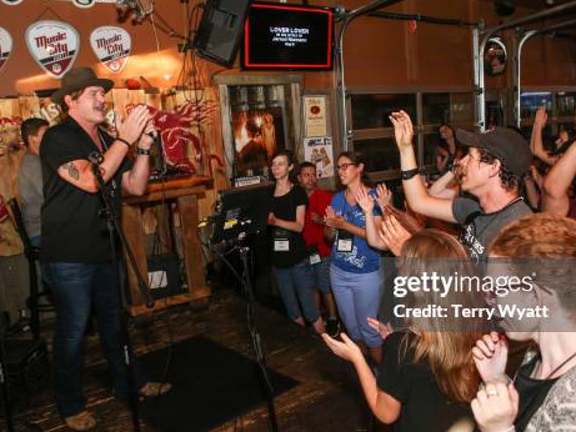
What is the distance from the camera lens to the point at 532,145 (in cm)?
404

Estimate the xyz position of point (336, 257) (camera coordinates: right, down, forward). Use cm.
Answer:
(35, 30, 342)

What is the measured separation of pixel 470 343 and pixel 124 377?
2.30 m

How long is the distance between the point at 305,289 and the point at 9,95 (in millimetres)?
3145

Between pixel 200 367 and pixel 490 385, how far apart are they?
9.19 ft

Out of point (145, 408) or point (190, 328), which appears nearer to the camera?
point (145, 408)

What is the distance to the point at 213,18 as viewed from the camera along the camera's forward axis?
4701 mm

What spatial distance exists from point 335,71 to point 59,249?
4.54m

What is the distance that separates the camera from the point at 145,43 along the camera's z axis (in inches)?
197

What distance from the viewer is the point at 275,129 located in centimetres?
590

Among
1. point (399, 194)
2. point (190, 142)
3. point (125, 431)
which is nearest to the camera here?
point (125, 431)

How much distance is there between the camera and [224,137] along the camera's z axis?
5.46 m

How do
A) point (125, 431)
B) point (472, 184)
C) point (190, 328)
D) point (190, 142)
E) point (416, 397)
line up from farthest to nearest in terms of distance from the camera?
1. point (190, 142)
2. point (190, 328)
3. point (125, 431)
4. point (472, 184)
5. point (416, 397)

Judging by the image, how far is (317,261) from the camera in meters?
4.23

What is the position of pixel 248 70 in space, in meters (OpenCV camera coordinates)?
(-0.46, -1.68, 5.54)

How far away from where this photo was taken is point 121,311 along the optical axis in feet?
7.14

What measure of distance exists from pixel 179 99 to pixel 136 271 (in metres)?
3.58

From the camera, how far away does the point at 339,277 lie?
11.1 ft

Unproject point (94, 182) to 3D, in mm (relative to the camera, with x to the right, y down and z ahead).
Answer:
(-987, -170, 2494)

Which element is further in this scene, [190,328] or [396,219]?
[190,328]

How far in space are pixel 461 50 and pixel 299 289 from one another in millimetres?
5548

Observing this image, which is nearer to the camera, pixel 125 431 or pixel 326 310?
pixel 125 431

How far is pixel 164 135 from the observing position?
509 cm
